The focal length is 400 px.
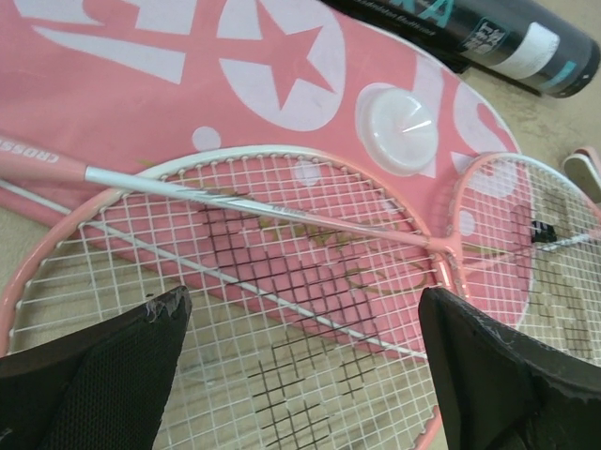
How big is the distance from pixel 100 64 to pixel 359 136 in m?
0.16

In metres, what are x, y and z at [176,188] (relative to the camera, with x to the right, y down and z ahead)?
(-0.059, -0.017, 0.198)

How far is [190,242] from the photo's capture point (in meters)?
0.20

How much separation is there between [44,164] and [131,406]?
11.5cm

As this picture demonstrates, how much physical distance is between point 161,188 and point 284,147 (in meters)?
0.08

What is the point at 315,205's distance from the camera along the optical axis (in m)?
0.24

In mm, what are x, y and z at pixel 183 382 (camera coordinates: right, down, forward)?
(-56, 76, 200)

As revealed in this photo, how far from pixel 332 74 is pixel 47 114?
0.17m

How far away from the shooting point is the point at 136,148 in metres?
0.21

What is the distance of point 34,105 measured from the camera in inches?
7.51

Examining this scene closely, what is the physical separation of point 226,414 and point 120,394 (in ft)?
0.37

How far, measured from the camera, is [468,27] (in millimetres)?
317

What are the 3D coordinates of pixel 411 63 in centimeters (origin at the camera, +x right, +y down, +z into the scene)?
(8.6, -12.5, 30.6)

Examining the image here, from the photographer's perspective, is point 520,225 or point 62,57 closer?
point 62,57

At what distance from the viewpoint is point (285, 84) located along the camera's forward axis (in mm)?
258

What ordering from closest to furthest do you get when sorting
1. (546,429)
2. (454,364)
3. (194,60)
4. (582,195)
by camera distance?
(546,429) → (454,364) → (194,60) → (582,195)

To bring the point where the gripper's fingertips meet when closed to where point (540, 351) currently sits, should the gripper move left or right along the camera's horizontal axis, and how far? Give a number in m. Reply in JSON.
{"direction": "right", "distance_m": 0.051}

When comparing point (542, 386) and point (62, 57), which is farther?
point (62, 57)

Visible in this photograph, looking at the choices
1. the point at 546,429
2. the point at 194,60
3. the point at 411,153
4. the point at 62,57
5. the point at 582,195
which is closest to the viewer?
the point at 546,429

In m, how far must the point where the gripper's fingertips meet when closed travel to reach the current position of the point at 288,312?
0.07

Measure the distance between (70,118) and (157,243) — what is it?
7.0 cm

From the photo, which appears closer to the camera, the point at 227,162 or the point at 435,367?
the point at 435,367

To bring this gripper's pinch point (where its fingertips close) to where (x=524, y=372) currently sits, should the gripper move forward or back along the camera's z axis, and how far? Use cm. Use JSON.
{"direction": "back", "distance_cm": 7.0}

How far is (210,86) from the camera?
0.765ft

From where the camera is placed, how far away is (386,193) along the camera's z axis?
0.27 meters

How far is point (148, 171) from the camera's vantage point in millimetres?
202

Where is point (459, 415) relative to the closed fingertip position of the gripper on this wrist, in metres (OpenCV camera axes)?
(0.042, 0.030, -0.034)
